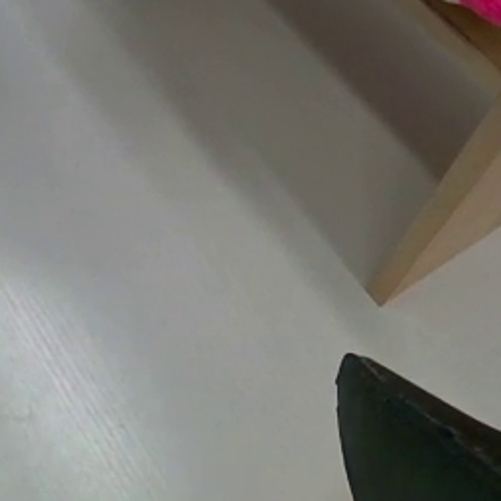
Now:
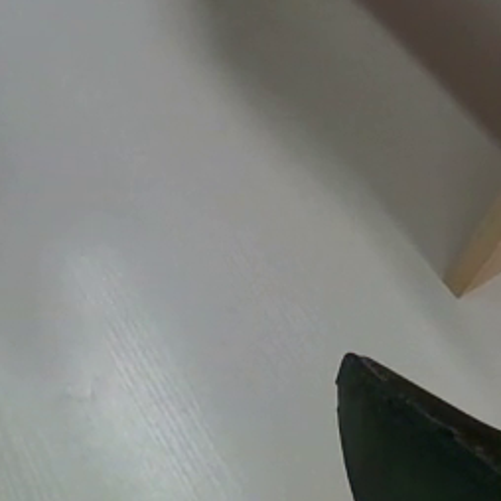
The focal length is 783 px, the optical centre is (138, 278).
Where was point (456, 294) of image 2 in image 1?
[379, 303]
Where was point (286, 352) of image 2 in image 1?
[219, 363]
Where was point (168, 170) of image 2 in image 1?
[98, 184]
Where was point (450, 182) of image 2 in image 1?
[371, 192]
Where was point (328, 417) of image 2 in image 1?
[261, 426]
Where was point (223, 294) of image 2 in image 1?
[156, 308]
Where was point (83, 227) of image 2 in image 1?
[14, 243]
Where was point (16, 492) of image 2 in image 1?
out of view
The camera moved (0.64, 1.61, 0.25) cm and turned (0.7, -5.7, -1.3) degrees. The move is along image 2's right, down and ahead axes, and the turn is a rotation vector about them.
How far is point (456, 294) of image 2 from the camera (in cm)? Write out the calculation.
In image 1: (379, 303)
Lens distortion: small
With the camera's turn undone = (379, 303) rotated by (-0.7, 5.7, 1.3) degrees = (467, 320)
Shift in y = 320 − 294 = 26 px
Pixels from centre = 320 − 278 = 42 px
Depth = (focal length × move down − pixels from centre × move ahead) ÷ shift = (783 × 1.61 − 42 × 0.25) ÷ 26 = (1260.63 − 10.5) ÷ 26 = 1250.13 ÷ 26 = 48.1 cm
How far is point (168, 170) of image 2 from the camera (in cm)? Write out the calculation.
In image 1: (98, 184)
Lens distortion: small
With the camera's turn undone = (98, 184) rotated by (-0.7, 5.7, 1.3) degrees = (178, 194)
Shift in y = 194 − 170 = 24 px
Pixels from centre = 194 − 278 = -84 px
Depth = (focal length × move down − pixels from centre × move ahead) ÷ shift = (783 × 1.61 − (-84) × 0.25) ÷ 24 = (1260.63 − (-21)) ÷ 24 = 1281.63 ÷ 24 = 53.4 cm
